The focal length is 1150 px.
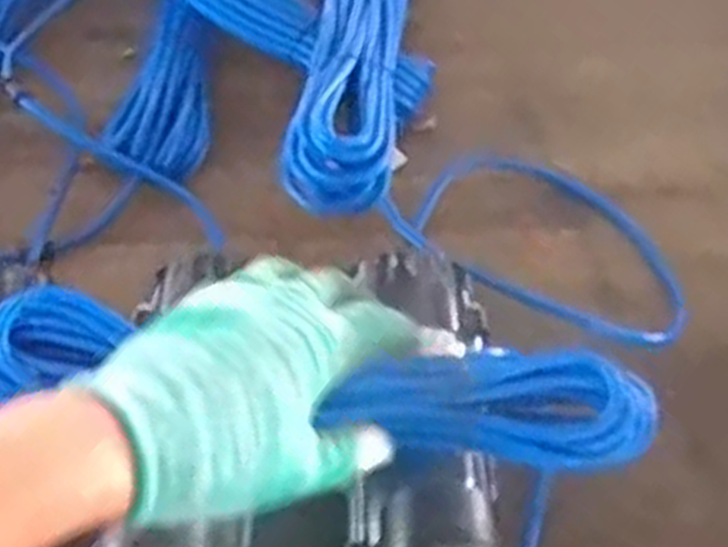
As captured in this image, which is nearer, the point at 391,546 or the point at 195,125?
the point at 391,546

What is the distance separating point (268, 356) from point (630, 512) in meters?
0.327

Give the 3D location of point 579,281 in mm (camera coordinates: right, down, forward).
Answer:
(152, 6, 807)

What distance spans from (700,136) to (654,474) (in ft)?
0.886

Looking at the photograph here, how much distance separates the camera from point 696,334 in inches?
29.82

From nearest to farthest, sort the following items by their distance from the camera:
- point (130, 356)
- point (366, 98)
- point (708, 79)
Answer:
1. point (130, 356)
2. point (366, 98)
3. point (708, 79)

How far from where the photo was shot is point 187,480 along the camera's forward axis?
43.2 cm

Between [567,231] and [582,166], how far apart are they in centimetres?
5.3

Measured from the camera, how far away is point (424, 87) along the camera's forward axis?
83.3cm

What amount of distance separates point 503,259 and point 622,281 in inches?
3.35

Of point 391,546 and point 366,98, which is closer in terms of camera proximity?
point 391,546

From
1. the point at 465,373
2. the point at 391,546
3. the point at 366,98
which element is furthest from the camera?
the point at 366,98

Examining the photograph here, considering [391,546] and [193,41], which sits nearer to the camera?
[391,546]

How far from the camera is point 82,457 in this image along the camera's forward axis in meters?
0.418

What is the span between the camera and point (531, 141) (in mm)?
838

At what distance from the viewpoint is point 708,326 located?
0.756 m

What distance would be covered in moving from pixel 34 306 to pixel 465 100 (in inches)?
15.02

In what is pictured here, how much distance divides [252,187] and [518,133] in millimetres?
198

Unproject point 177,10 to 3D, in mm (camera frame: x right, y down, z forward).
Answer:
(-134, -189, 828)

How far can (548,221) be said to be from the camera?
0.805m

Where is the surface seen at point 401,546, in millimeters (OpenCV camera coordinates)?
(17, 123, 519)

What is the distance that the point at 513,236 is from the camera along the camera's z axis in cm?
80.5

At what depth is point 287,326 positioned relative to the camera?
0.461 m
